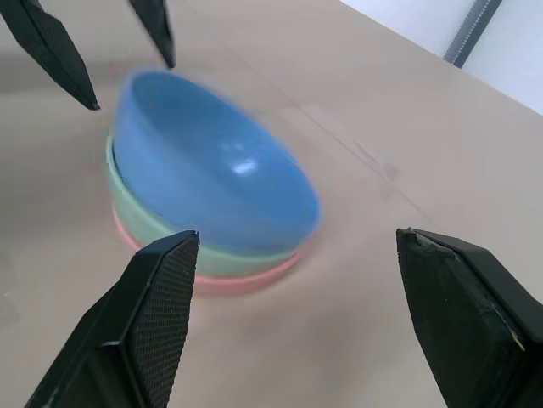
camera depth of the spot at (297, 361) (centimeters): 19.4
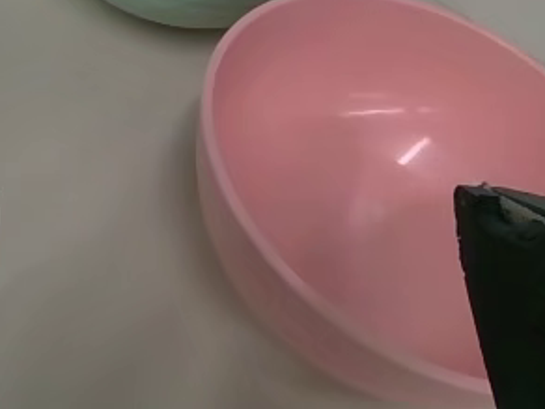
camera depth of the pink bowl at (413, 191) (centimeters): 25.2
